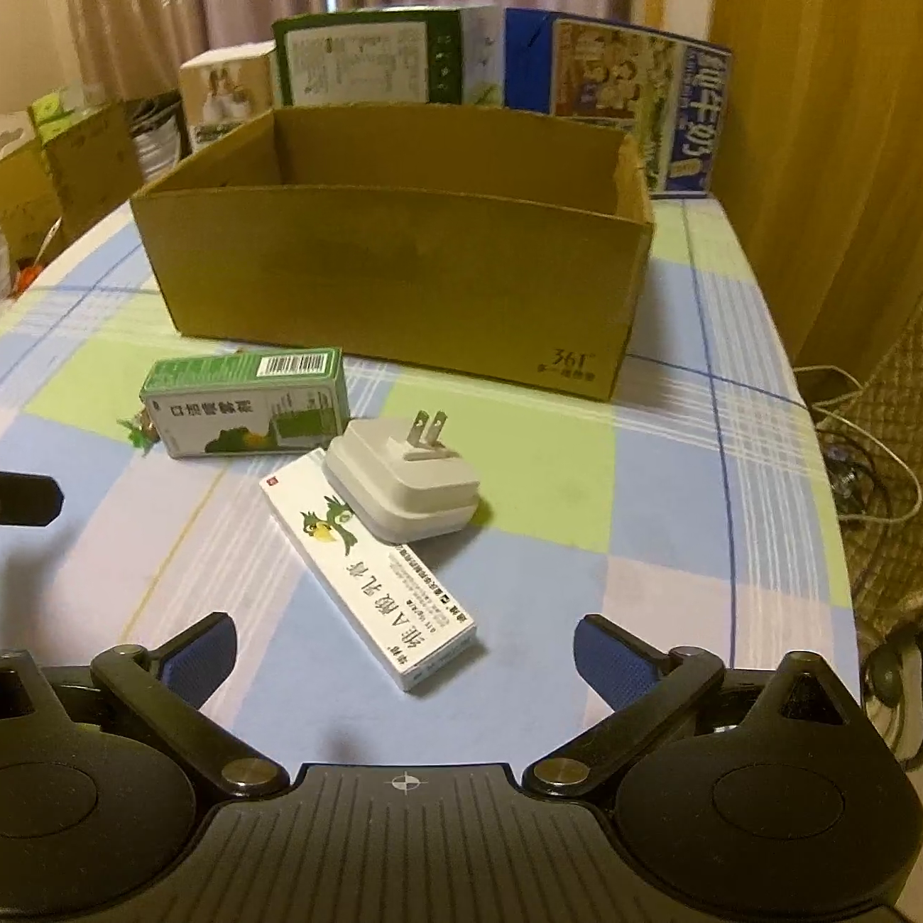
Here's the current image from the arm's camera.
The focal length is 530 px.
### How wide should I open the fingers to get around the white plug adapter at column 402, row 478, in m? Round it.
0.06 m

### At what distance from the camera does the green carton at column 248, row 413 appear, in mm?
284 mm

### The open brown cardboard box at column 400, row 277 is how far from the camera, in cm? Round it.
30 cm

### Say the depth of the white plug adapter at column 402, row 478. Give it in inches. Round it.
9 in

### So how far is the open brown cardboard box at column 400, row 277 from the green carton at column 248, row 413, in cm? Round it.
12 cm

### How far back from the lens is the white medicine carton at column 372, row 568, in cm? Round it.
23 cm

